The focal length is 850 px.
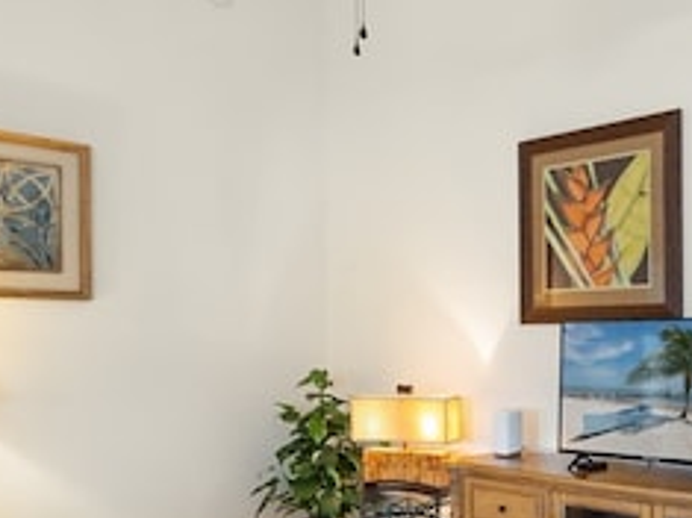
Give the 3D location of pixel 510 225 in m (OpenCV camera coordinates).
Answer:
(0.82, -0.16, 4.07)

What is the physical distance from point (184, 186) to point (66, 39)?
88cm

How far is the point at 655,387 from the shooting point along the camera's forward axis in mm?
3082

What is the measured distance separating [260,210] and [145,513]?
1.77 m

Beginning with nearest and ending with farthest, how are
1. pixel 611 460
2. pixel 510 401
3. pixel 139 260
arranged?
pixel 611 460 < pixel 510 401 < pixel 139 260

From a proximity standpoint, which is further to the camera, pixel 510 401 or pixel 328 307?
pixel 328 307

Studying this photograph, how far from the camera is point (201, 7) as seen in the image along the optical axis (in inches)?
196

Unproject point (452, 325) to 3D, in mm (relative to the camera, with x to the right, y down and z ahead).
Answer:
(570, 350, 4362)

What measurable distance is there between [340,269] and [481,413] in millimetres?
1412

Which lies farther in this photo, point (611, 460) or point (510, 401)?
point (510, 401)

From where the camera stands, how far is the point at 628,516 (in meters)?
2.85

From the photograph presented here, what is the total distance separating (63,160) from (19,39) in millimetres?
586

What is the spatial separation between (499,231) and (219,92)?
1.84 metres

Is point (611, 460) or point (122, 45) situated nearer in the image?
point (611, 460)

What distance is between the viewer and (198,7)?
196 inches

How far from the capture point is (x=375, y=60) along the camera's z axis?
4.97 metres

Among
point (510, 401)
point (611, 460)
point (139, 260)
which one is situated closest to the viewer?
point (611, 460)

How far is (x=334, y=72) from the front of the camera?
5.27 meters

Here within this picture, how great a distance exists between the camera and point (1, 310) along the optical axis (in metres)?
4.35

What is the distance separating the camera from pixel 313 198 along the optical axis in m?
5.25

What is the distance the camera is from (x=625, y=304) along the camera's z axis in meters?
3.48

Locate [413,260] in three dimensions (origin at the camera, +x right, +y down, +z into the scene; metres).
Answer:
(0.39, 0.02, 4.64)

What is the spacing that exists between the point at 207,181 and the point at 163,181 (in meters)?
0.24
